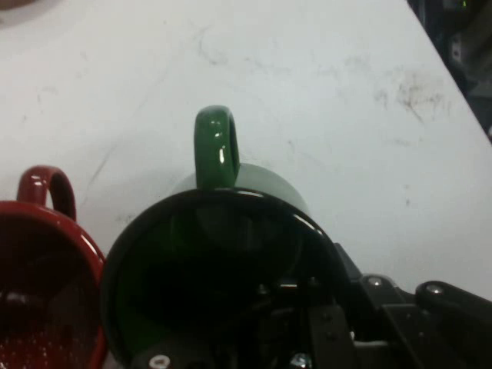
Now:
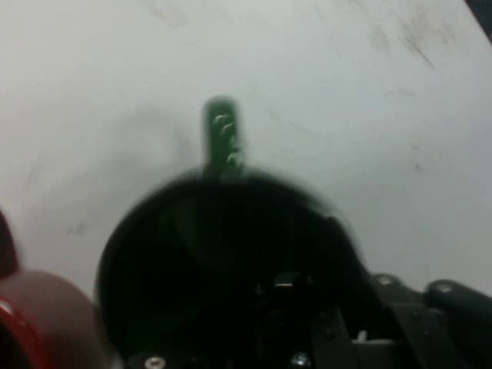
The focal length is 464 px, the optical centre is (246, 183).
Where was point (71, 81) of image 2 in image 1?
[137, 105]
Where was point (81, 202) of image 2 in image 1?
[131, 198]
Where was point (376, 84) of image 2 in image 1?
[377, 133]
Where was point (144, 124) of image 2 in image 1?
[189, 143]
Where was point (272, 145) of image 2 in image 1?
[289, 171]
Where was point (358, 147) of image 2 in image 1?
[359, 180]
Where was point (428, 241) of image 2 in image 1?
[413, 262]
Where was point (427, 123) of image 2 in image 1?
[417, 167]
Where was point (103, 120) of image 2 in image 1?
[158, 137]
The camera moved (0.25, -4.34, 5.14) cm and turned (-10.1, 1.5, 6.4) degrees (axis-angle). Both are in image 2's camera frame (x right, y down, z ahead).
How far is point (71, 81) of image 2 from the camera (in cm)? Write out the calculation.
Same point in image 1: (137, 105)
Lens distortion: small
With the camera's turn undone = (137, 105) rotated by (10.1, -1.5, -6.4) degrees = (106, 31)
Disparity in y = 31 - 81 = -50 px
Pixels from centre = 31 - 183 = -152 px
Depth = (focal length * move down - pixels from centre * move ahead) / disparity = (464 * (-4.34) - (-152) * 5.14) / (-50) = (-2013.76 - (-781.28)) / (-50) = -1232.48 / (-50) = 24.6 cm
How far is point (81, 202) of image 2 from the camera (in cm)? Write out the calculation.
Same point in image 1: (131, 198)
Lens distortion: small
With the camera's turn undone = (131, 198) rotated by (10.1, -1.5, -6.4) degrees = (115, 129)
Disparity in y = 129 - 202 = -73 px
Pixels from centre = 129 - 183 = -54 px
Depth = (focal length * move down - pixels from centre * move ahead) / disparity = (464 * (-4.34) - (-54) * 5.14) / (-73) = (-2013.76 - (-277.56)) / (-73) = -1736.2 / (-73) = 23.8 cm
